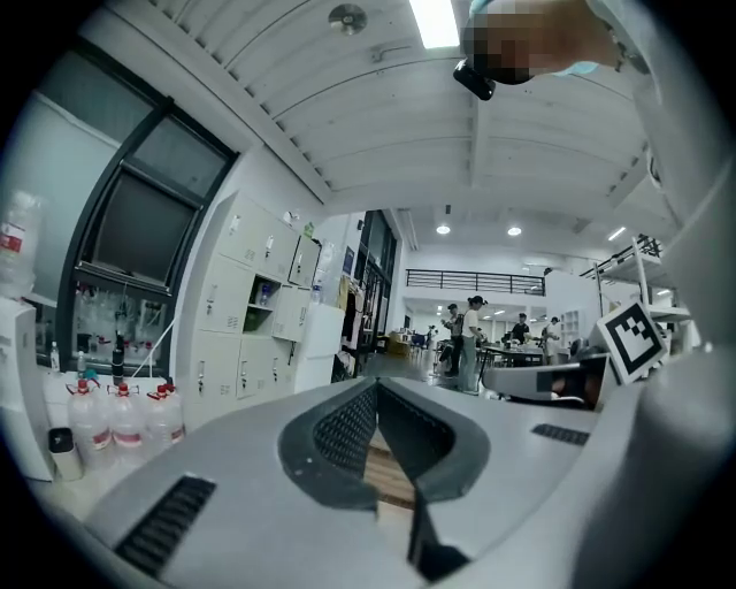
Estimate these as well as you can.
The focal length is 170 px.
Locate any lockers with one point.
Answer:
(235, 335)
I'm trying to figure out if the spot at pixel (346, 211) or the spot at pixel (503, 213) is closer to the camera. Which?
Answer:
The spot at pixel (346, 211).
